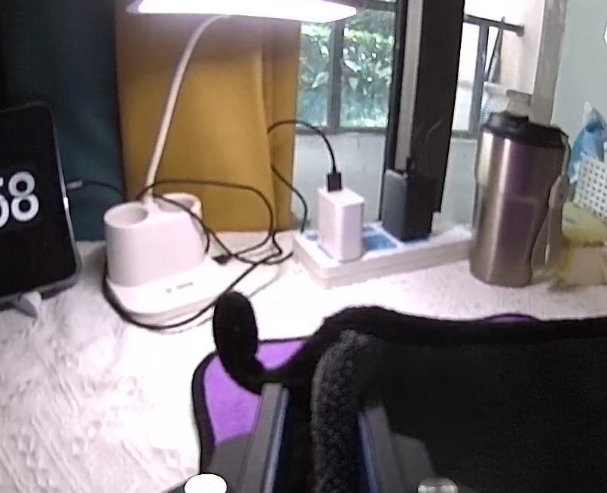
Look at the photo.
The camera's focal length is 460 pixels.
Estimate the distance from the camera to the surface at x=82, y=254. Tell me briefly. -> Roughly 452 mm from the viewpoint.
Estimate how far from the lens the surface at x=261, y=242 is. Answer in a sentence. -> That's 476 mm.
Identify whichever of the surface at x=434, y=442 and the surface at x=535, y=53 lies farther from the camera. Answer in a sentence. -> The surface at x=535, y=53 lies farther out.
Estimate the distance from the camera to the surface at x=465, y=312. Answer in a sentence. -> I'd estimate 392 mm.
Camera-to-surface at x=569, y=242 range? Tell me briefly. -> Approximately 422 mm.
How far is the surface at x=465, y=312 to the surface at x=434, y=442? Tell me briefly. -> 285 mm
Depth of the surface at x=42, y=98 from the viewer? Answer in a sentence. -> The depth is 382 mm.
how far between the surface at x=261, y=242 and the surface at x=569, y=242
Tell me briefly. -> About 323 mm apart.
